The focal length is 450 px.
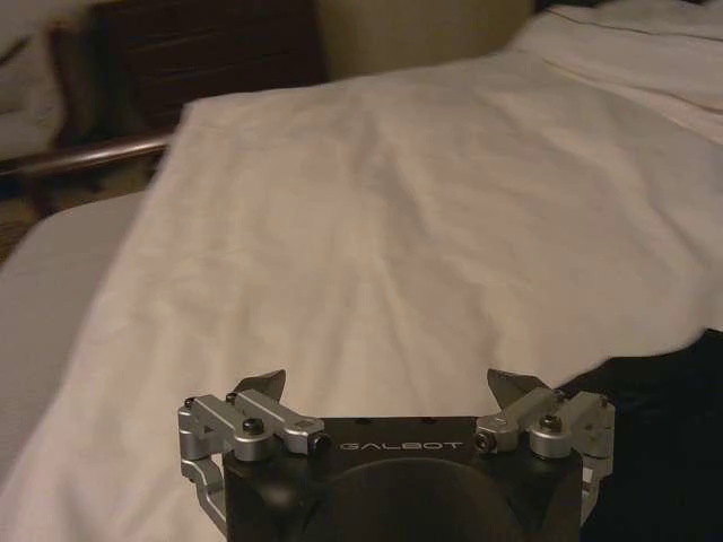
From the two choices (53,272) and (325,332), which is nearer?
(325,332)

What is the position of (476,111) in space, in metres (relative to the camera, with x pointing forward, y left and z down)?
(0.947, -0.244, -0.353)

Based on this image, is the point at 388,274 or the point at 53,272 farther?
the point at 53,272

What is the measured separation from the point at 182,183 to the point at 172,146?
0.842ft

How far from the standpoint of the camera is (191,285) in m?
0.600

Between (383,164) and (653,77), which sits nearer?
(383,164)

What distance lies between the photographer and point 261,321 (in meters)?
0.521

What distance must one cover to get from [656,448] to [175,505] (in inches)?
14.14

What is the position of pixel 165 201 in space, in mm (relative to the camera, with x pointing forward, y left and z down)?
(849, 375, -143)

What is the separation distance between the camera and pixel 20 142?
7.589 feet

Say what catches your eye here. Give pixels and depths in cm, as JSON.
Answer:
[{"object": "duvet", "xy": [395, 226], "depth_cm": 63.5}]

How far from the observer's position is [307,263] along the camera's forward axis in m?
0.599

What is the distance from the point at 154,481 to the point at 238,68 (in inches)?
101.15

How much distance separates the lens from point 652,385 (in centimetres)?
34.7

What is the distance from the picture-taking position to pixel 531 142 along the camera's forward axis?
789 mm

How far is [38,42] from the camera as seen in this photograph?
81.40 inches

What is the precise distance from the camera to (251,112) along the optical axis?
1.164 meters

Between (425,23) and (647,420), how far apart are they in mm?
3233
